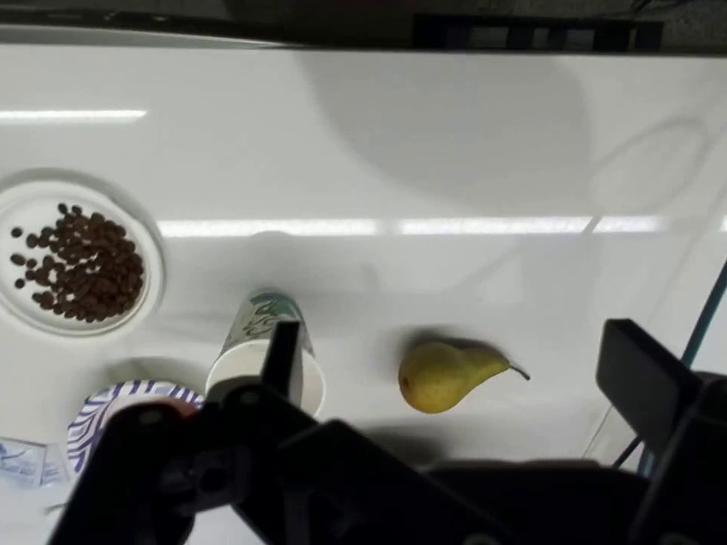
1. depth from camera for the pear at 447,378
Roughly 0.488 m.
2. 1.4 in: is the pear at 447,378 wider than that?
Yes
